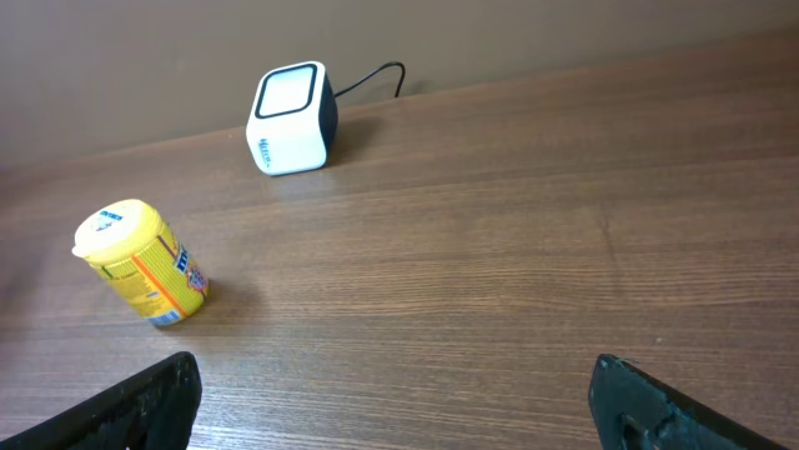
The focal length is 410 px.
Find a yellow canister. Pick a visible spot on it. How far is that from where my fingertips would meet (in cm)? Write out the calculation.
Where the fingertips would meet: at (394, 372), depth ~ 9.5 cm
Yellow canister: at (129, 245), depth ~ 27.6 cm
Forward = object depth - fingertip depth = 27.6 - 9.5 = 18.1 cm
Right of the fingertips ~ -18.3 cm
Down from the fingertips ~ -2.0 cm
Distance = sqrt(forward**2 + right**2 + down**2) = sqrt(18.1**2 + (-18.3)**2 + (-2.0)**2) = 25.8 cm
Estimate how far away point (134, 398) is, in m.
0.072
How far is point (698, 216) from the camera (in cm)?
28.2
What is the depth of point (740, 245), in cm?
25.6
